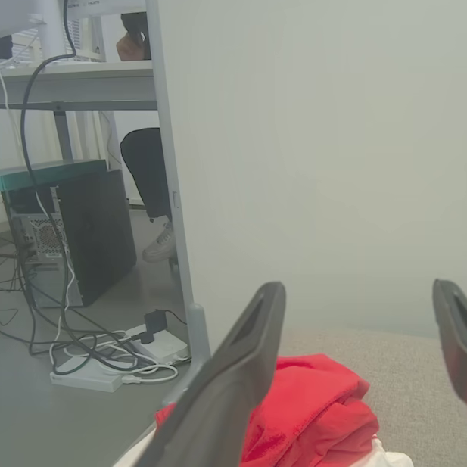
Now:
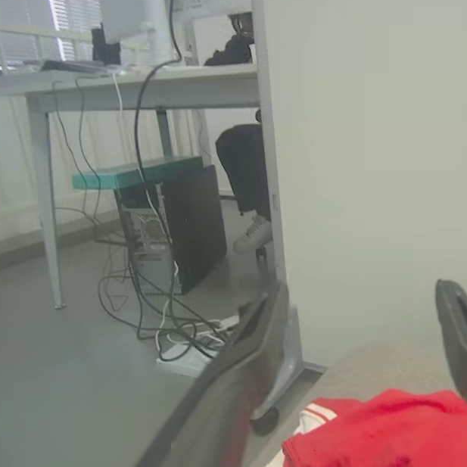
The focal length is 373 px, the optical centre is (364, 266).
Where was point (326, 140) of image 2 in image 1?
[226, 139]
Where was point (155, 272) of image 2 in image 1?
[51, 283]
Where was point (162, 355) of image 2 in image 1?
[56, 369]
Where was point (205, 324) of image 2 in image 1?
[108, 335]
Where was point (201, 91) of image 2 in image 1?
[97, 89]
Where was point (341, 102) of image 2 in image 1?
[240, 103]
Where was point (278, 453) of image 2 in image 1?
[157, 425]
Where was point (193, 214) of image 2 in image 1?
[96, 220]
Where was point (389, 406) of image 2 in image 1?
hidden
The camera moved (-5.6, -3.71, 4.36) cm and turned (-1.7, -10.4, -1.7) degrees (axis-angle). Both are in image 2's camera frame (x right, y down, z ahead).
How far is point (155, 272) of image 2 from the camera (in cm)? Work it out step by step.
Same point in image 1: (51, 283)
Lens distortion: too large to triangulate
Estimated depth ≈ 145.9 cm
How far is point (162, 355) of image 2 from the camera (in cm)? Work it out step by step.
Same point in image 1: (56, 369)
Lens distortion: too large to triangulate
Estimated depth ≈ 109.9 cm
